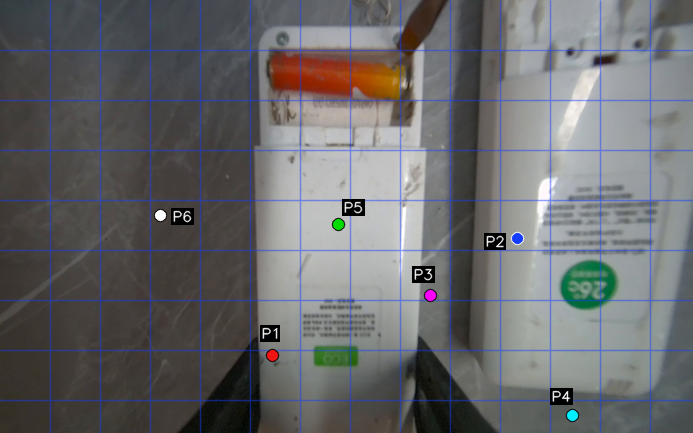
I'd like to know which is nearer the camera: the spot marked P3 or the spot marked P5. In the comparison between the spot marked P3 and the spot marked P5, the closer to the camera is the spot marked P5.
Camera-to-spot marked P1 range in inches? The range from the camera to the spot marked P1 is 3.2 inches.
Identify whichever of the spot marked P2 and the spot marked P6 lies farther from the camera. As for the spot marked P2 and the spot marked P6, the farther away is the spot marked P6.
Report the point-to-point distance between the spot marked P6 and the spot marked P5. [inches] Going straight from the spot marked P6 to the spot marked P5 covers 3.6 inches.
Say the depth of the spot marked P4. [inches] The depth at the spot marked P4 is 3.8 inches.
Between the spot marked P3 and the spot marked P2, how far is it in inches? distance from the spot marked P2 to the spot marked P3 is roughly 1.5 inches
